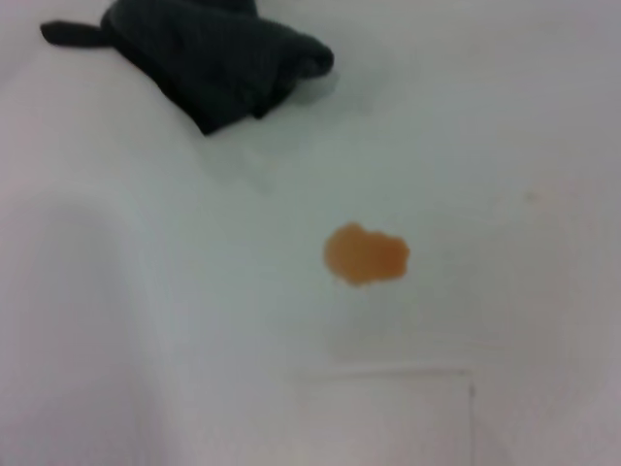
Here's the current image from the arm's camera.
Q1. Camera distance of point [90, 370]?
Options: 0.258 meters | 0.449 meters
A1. 0.258 meters

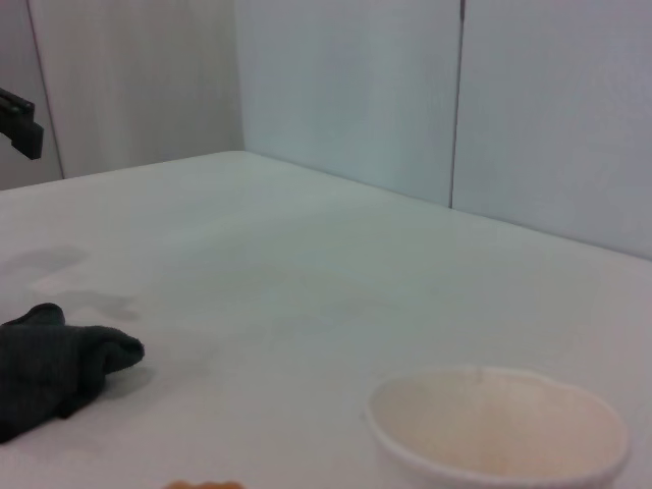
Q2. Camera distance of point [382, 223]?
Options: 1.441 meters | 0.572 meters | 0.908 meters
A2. 0.572 meters

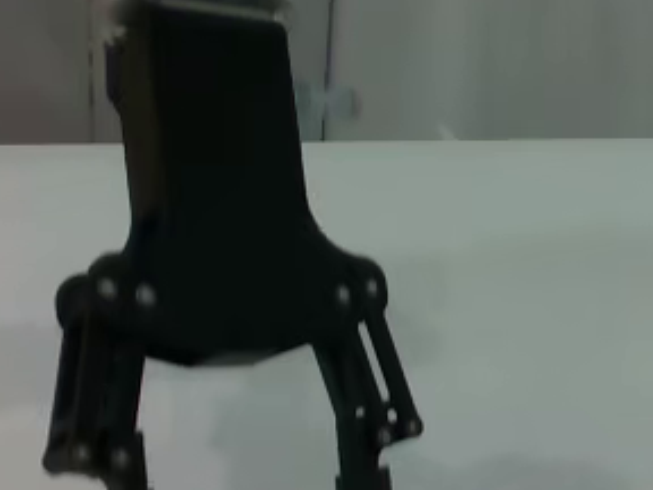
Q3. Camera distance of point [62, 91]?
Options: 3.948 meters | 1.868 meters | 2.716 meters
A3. 1.868 meters

